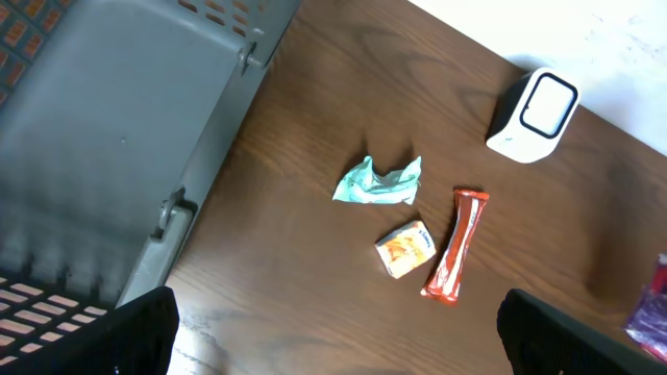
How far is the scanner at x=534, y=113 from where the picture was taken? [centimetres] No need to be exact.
49 centimetres
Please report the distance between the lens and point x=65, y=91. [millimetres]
392 millimetres
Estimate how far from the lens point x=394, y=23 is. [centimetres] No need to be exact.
54 centimetres
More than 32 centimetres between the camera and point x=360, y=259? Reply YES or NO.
YES
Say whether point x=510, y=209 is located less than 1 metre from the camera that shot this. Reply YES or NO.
YES
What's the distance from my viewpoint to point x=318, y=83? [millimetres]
500 millimetres
